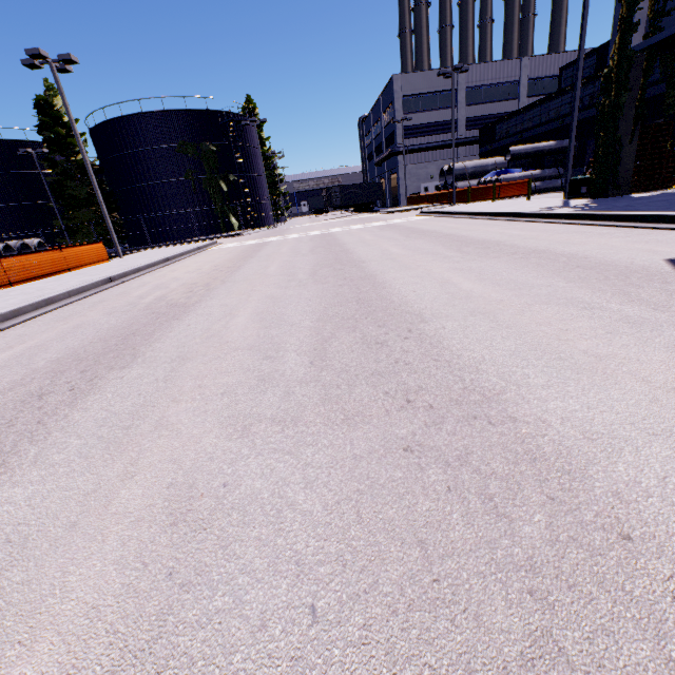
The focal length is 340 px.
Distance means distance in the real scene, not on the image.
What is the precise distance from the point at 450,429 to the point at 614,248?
6789 mm

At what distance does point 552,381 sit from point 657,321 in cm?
177

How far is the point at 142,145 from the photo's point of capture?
33844 mm

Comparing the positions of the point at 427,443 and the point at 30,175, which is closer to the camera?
the point at 427,443

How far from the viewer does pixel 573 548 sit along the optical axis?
4.75ft

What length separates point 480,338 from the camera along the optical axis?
3564mm

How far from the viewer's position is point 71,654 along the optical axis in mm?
1328

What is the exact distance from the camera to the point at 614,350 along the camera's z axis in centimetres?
295

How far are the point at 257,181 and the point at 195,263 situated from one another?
102 feet

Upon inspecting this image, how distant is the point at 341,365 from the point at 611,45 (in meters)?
18.5

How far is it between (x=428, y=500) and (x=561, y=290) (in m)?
4.17

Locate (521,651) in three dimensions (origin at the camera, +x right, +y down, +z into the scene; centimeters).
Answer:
(63, 107, 116)

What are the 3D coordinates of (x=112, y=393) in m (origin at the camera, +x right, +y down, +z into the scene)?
(-2.33, 0.58, 3.49)

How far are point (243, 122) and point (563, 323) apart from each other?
37318mm

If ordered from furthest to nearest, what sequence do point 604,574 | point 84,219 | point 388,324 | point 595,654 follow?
point 84,219, point 388,324, point 604,574, point 595,654

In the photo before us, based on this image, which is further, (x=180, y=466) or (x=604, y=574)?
(x=180, y=466)

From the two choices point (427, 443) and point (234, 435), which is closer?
point (427, 443)

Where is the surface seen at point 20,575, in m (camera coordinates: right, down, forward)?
(-1.58, 1.19, 1.68)

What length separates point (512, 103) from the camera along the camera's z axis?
142 feet

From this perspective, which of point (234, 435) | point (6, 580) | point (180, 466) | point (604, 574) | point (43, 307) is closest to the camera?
point (604, 574)

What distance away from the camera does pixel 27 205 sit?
3691 centimetres

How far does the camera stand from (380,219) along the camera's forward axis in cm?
2641

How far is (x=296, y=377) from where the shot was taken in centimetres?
329
